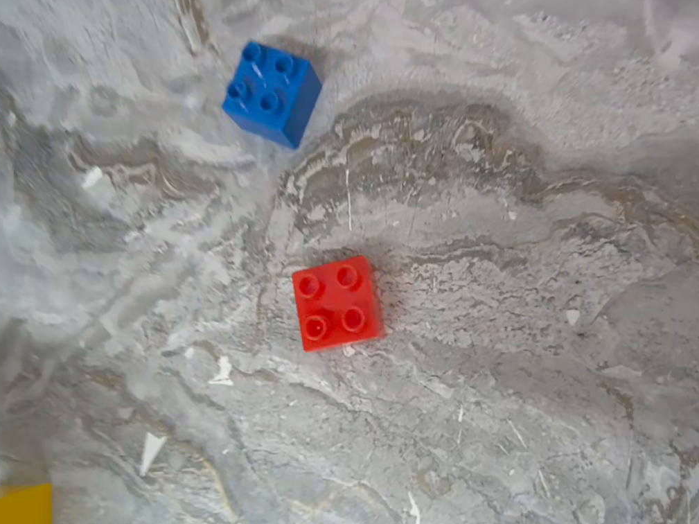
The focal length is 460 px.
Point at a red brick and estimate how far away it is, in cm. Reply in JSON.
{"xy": [337, 303], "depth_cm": 19.2}
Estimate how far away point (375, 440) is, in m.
0.203
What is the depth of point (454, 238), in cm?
20.5
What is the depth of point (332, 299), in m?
0.192
